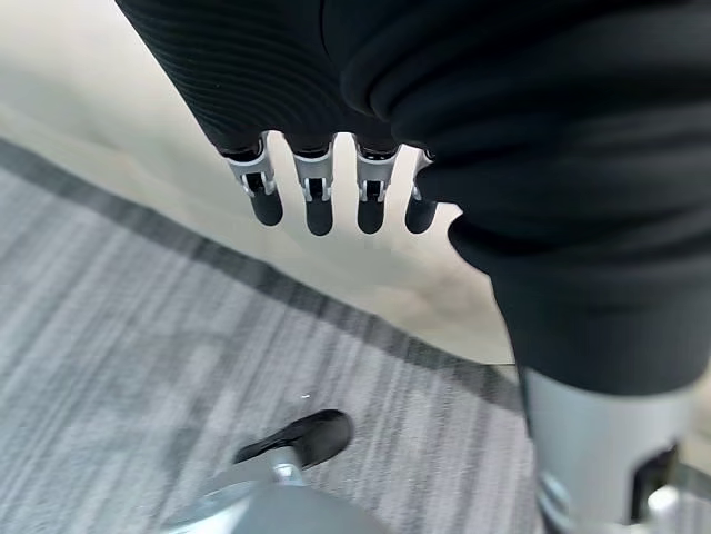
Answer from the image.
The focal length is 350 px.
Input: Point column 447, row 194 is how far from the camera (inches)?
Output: 2.8
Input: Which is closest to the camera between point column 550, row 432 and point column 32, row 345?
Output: point column 550, row 432
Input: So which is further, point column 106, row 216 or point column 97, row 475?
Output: point column 106, row 216
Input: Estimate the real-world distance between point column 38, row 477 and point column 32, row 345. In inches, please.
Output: 7.5
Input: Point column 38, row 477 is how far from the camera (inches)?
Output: 19.3
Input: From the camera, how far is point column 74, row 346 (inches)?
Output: 21.4
